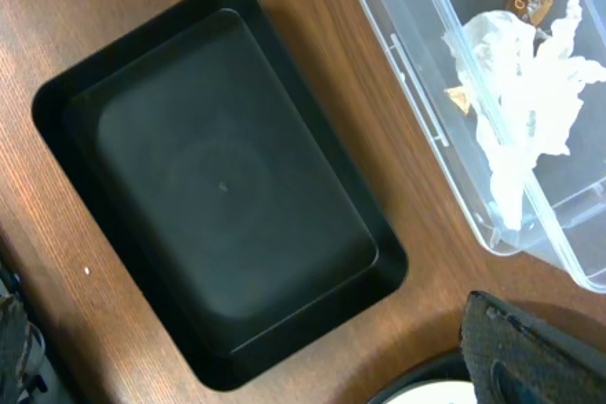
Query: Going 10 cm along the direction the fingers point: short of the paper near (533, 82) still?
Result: Yes
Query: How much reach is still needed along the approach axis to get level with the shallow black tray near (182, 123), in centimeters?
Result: 27.1 cm
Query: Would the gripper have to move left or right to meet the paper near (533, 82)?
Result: Right
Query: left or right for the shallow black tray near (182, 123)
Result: Left
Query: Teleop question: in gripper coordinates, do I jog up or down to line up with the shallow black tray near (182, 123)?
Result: Down
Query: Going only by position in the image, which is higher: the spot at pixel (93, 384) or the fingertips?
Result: The fingertips
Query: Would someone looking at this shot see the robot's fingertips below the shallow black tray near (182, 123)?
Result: Yes
